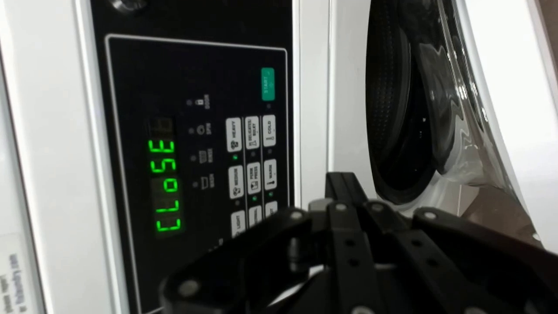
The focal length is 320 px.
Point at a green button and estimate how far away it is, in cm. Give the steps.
Location: (268, 72)
Edges: (267, 67), (268, 100)
Size in the image = √((268 − 267)² + (100 − 67)²) = 33 px
True size ≈ 2.4 cm
Distance = focal length × true size / size in the image = 320 × 2.4 / 33 = 23.3 cm
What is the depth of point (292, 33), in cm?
24.0
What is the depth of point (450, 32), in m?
0.32
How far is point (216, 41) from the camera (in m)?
0.20
